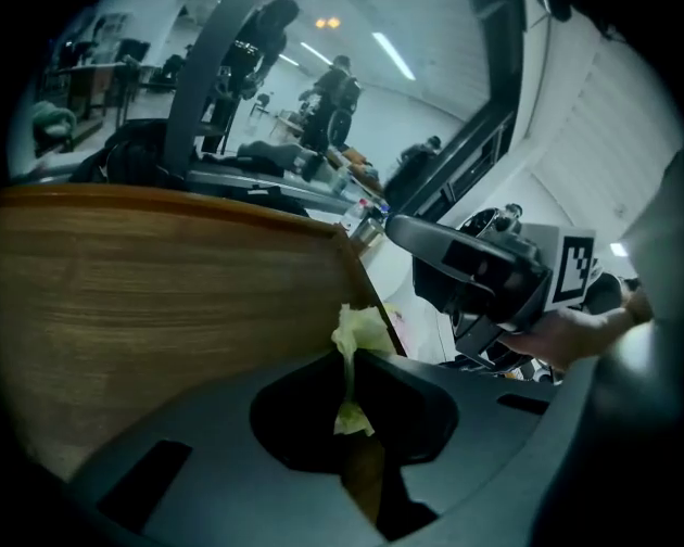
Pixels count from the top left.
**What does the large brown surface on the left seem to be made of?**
It seems to be made of wood or a wood-look material.

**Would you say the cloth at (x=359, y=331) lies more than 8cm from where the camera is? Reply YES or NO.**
YES

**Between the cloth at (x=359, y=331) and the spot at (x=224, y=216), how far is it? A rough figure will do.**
14cm

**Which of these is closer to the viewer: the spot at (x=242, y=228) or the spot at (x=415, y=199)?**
the spot at (x=242, y=228)

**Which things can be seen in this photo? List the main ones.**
Gripper, brown surface, crumpled pale-green item, handheld device, hand, people, ceiling lights

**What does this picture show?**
A wide-angle view of a gripper holding a crumpled pale yellow-green item beside a brown surface, with a hand-held device and several people in a bright room behind.

